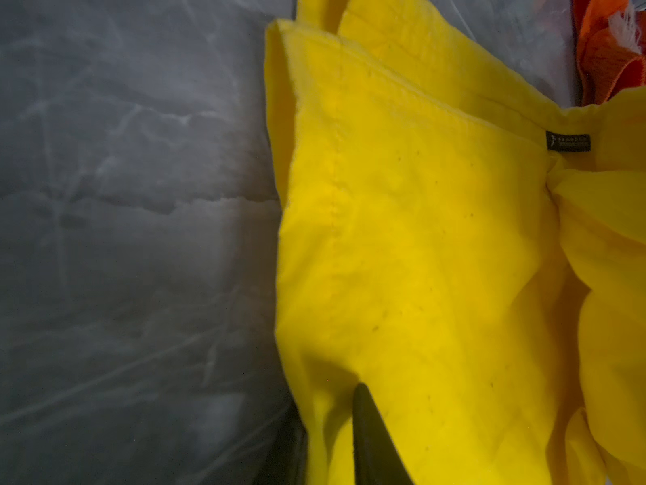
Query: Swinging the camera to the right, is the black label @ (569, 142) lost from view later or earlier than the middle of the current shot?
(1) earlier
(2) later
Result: (2)
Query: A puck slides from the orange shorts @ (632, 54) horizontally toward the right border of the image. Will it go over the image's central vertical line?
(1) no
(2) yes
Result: (1)
